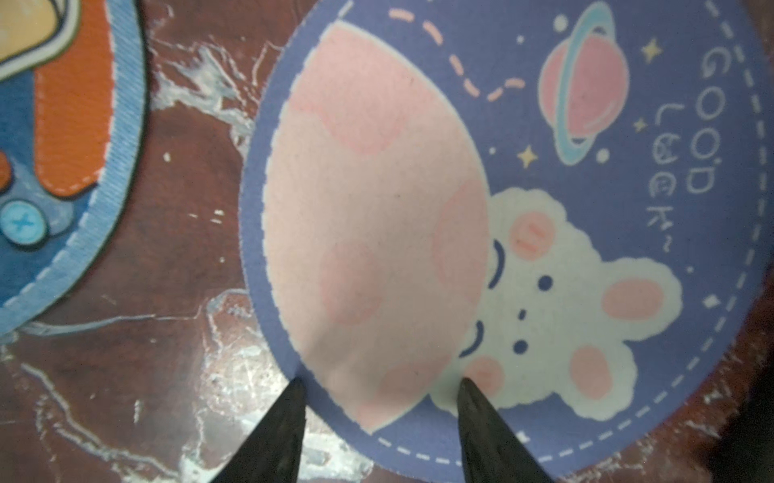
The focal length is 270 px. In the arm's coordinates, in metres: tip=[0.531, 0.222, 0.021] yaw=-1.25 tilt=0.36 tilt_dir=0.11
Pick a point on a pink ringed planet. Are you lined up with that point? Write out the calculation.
Pink ringed planet: pixel (597, 89)
Spot straight below the gripper: (381, 389)
Error right in the picture ~ 0.065 m
Error up in the picture ~ 0.094 m
Picture right, in the arm's axes = (cos(yaw), sin(yaw)) = (cos(-1.25), sin(-1.25)) = (0.315, -0.949)
Picture up, in the arm's axes = (-sin(yaw), cos(yaw)) = (0.949, 0.315)
Move = error right * picture right + error up * picture up = 0.065 * (0.315, -0.949) + 0.094 * (0.949, 0.315) = (0.110, -0.032) m
New position = tip + move = (0.531, 0.222) + (0.110, -0.032) = (0.641, 0.190) m
Length of the move = sqrt(0.110**2 + (-0.032)**2) = 0.115 m
Lined up (within 0.02 m)? 0.115 >= 0.02, so no
